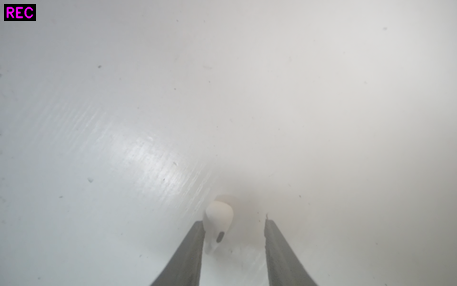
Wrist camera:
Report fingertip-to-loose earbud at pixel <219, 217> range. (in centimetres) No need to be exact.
1 centimetre
